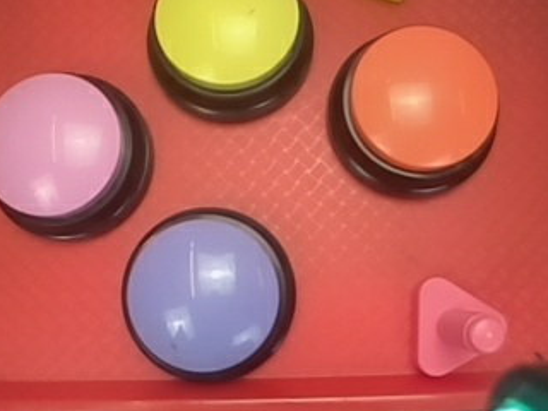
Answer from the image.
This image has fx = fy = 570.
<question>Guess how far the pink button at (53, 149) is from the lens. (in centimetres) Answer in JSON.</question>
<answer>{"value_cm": 27.2}</answer>
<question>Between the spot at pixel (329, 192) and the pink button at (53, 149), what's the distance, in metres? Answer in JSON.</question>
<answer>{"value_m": 0.140}</answer>
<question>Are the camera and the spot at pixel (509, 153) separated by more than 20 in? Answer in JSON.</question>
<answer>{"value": false}</answer>
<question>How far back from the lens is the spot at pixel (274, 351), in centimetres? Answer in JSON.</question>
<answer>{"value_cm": 27.1}</answer>
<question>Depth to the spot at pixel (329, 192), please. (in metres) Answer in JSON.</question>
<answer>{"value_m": 0.303}</answer>
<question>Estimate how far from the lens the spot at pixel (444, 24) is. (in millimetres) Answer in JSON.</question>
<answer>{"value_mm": 321}</answer>
